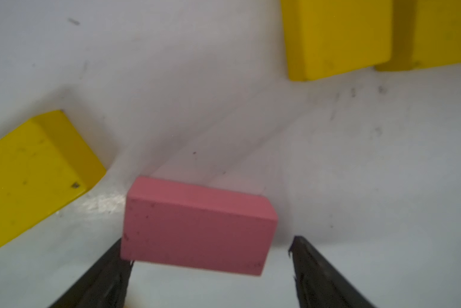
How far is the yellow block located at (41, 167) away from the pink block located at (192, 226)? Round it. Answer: About 6 centimetres
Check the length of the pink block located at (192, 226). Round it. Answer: About 6 centimetres
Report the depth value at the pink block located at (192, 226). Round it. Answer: About 7 centimetres
